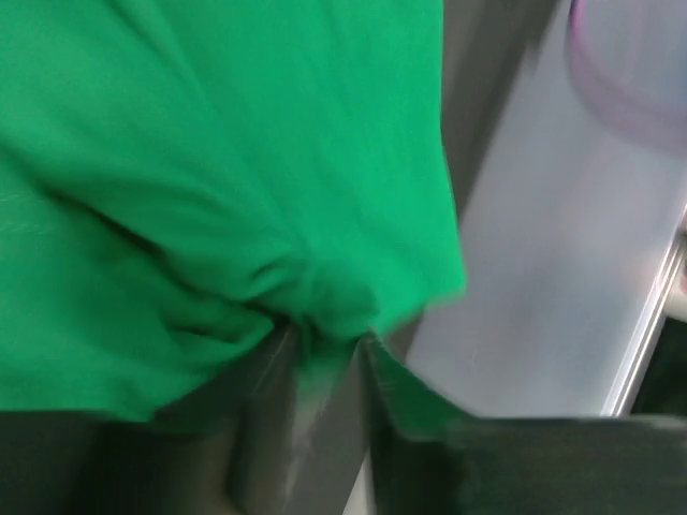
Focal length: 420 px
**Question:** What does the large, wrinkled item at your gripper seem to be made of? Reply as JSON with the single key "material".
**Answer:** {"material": "fabric"}

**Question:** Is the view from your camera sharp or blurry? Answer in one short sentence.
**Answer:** The view is blurry.

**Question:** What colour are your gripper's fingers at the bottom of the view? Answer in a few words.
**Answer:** Dark grey or black

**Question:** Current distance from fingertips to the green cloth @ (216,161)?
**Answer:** 7 cm

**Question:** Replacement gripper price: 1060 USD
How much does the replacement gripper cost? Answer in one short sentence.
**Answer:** The replacement gripper costs 1060 USD.

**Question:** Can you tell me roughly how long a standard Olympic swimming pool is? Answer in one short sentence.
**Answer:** A standard Olympic swimming pool is 50 metres long.

